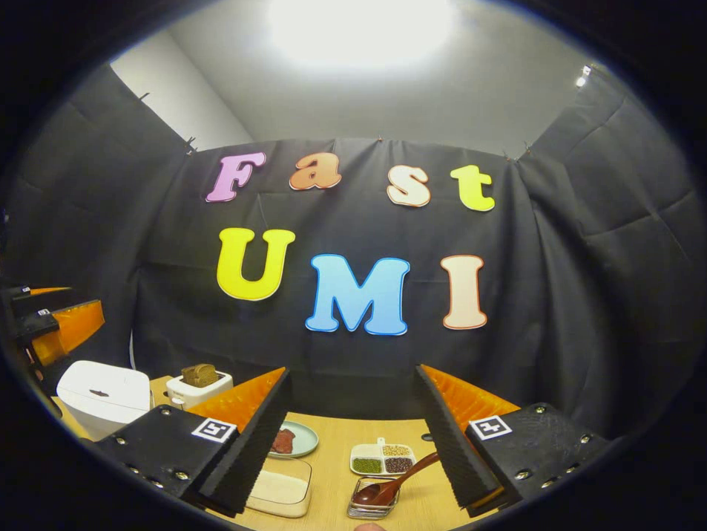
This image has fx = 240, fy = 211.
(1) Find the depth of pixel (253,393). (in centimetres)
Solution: 10.2
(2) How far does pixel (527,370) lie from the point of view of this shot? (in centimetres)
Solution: 60.6
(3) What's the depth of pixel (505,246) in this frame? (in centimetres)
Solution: 85.1
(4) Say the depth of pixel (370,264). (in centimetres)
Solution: 87.3
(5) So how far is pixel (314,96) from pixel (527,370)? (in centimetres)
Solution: 308.6
